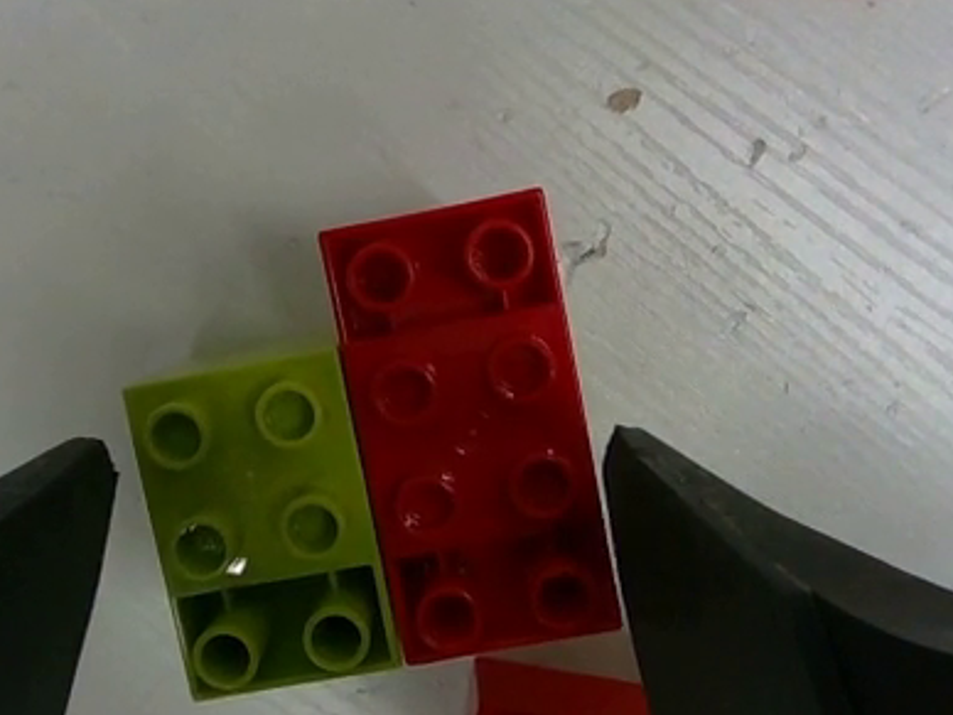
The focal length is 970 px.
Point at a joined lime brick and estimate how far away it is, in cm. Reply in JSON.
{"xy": [246, 450], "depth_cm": 13.5}
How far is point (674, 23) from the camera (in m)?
0.165
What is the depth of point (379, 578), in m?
0.136
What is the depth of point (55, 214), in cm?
17.3
